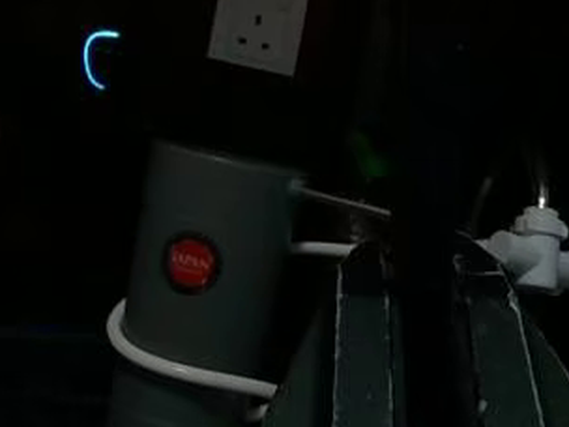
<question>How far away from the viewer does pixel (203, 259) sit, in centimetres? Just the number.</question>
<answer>58.1</answer>
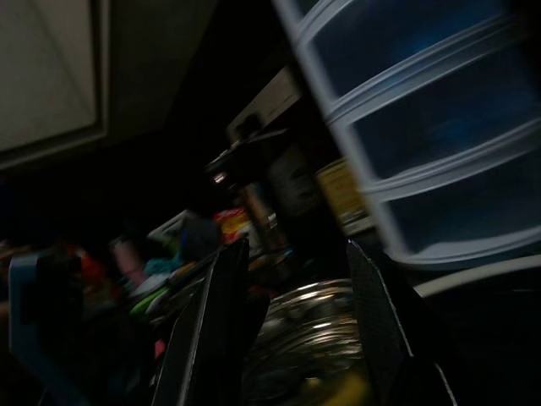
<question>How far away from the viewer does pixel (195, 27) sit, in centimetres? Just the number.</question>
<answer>91.2</answer>
